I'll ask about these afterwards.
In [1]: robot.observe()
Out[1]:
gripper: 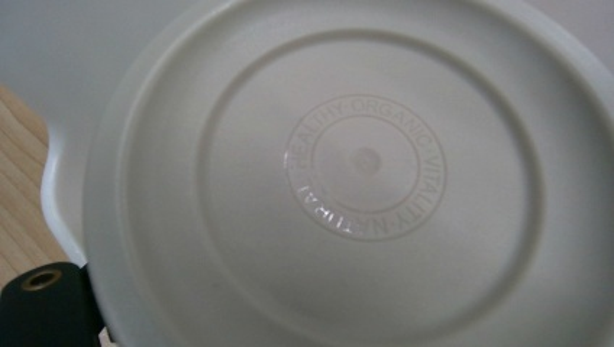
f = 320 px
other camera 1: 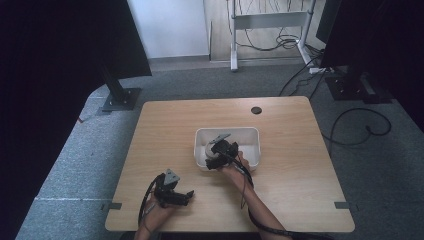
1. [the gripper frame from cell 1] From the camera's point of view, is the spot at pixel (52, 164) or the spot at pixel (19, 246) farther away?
The spot at pixel (19, 246)
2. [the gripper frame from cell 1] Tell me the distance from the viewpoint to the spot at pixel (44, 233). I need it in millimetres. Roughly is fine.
130mm
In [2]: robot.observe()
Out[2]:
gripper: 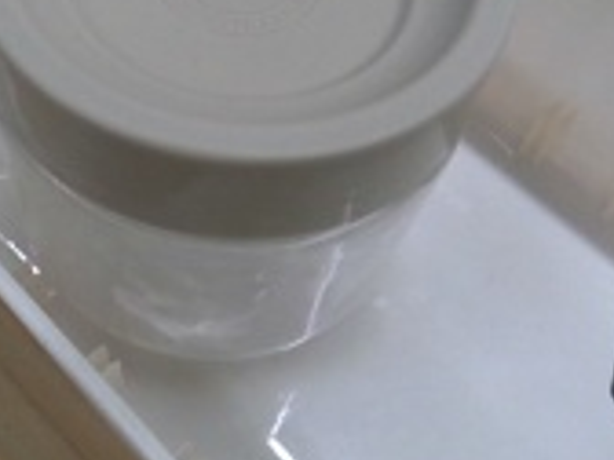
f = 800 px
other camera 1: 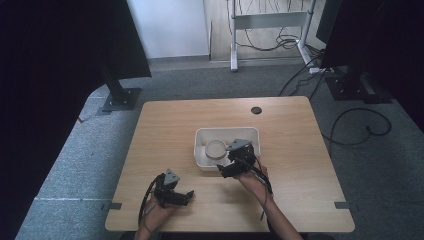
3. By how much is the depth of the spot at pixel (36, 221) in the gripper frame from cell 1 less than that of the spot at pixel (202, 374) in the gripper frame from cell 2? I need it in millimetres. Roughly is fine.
41mm
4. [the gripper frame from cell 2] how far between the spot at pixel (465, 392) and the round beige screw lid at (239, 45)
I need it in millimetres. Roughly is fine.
104mm
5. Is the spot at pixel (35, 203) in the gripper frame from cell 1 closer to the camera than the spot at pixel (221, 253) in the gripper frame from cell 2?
No
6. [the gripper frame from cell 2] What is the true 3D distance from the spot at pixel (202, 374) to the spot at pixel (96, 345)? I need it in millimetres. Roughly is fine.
24mm
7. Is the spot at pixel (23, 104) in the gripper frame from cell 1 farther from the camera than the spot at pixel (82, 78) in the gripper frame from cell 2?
Yes
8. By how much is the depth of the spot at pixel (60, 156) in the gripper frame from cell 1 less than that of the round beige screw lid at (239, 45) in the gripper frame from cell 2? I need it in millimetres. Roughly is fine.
28mm
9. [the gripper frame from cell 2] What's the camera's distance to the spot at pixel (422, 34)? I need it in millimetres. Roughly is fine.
114mm
